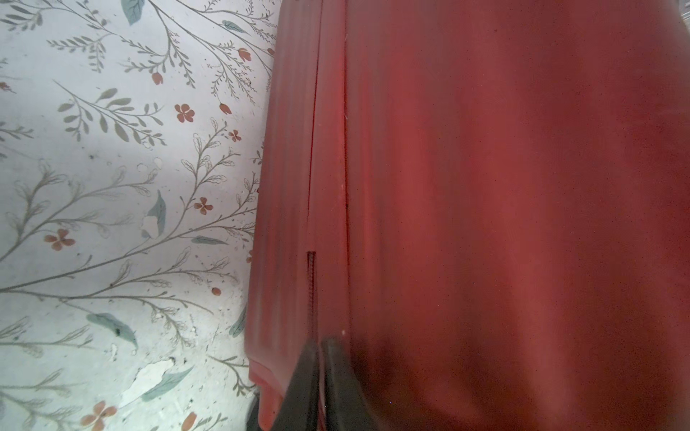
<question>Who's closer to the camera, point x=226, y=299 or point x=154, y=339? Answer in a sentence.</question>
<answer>Point x=154, y=339 is nearer the lens.</answer>
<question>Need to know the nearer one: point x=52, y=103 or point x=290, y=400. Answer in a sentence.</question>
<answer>Point x=290, y=400 is nearer.</answer>
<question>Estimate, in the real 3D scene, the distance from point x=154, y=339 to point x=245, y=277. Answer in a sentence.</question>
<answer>The distance is about 2.9 inches.</answer>
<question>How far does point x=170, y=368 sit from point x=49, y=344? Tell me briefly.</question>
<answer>~2.6 inches</answer>
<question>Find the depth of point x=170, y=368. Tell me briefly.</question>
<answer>Looks like 6.8 inches.</answer>
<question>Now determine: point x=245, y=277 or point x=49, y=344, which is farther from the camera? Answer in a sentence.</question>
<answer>It would be point x=245, y=277.</answer>
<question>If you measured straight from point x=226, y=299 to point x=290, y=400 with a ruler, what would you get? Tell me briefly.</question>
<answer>~6.3 inches</answer>
